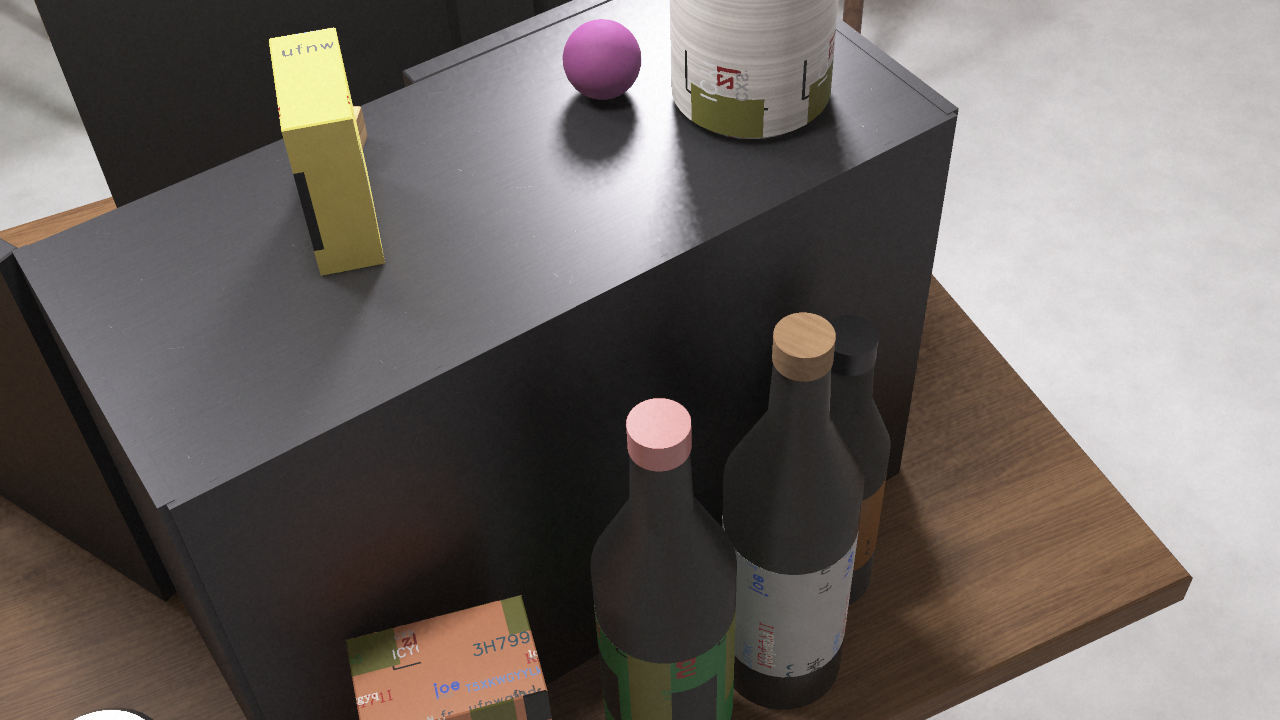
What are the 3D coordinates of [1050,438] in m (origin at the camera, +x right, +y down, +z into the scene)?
(0.290, 0.056, 1.052)

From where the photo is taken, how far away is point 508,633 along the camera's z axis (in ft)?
2.54

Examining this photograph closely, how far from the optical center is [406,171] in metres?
0.78

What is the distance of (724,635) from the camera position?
2.566ft

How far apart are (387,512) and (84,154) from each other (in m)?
1.76

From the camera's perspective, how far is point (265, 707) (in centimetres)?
77.4

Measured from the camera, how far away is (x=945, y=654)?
3.084 ft

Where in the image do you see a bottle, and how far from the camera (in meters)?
[664, 584], 0.735 meters

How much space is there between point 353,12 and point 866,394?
17.39 inches

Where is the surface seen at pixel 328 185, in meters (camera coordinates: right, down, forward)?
(-0.145, -0.081, 0.692)

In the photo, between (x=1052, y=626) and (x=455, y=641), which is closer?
(x=455, y=641)

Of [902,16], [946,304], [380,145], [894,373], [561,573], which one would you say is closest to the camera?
[380,145]

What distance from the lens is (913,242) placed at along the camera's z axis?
0.85 meters

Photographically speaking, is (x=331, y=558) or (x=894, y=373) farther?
(x=894, y=373)

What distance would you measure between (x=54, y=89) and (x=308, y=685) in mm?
1885

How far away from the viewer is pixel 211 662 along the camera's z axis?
95.3 centimetres

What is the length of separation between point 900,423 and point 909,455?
6.4 cm

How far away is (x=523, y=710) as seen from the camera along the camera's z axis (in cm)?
76.0
